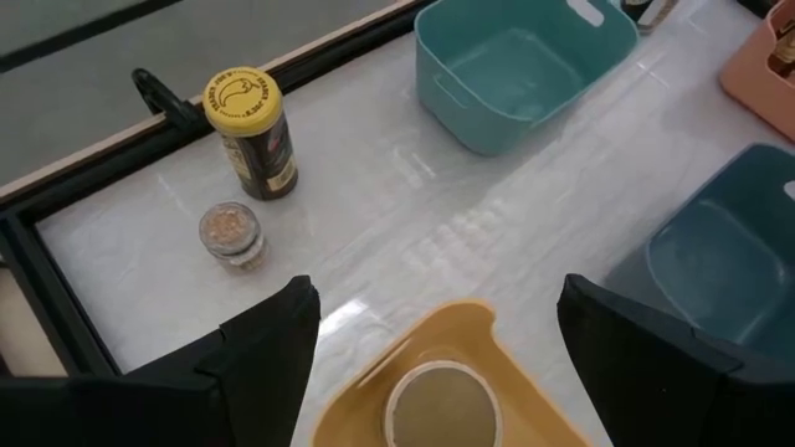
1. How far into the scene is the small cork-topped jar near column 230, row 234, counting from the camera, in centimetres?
28.2 cm
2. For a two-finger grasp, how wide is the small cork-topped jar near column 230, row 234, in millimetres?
38 mm
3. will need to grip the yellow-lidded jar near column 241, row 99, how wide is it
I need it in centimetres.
4.8 cm
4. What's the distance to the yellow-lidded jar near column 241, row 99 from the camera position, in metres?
0.262 m
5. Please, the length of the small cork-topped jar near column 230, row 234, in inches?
2.3 in
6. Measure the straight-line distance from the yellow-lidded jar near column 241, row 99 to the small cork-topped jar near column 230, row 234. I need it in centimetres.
9.2 cm
